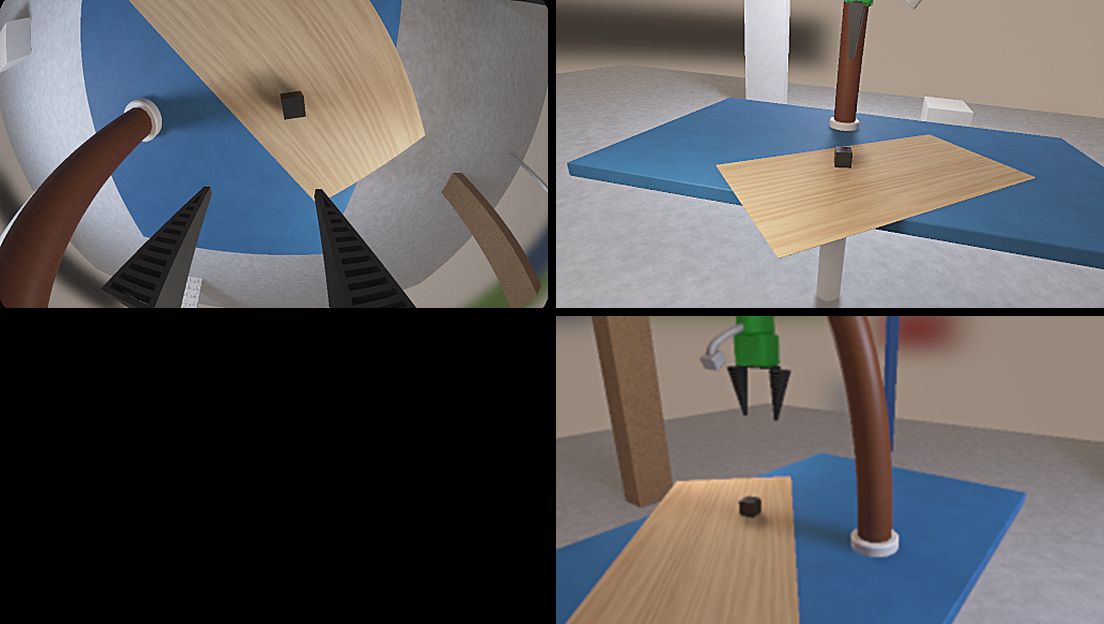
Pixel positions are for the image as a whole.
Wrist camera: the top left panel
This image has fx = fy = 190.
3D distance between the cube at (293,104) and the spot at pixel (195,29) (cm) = 20.9
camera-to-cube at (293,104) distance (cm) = 29.4
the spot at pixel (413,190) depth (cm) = 136.3
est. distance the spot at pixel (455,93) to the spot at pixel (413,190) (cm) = 89.2
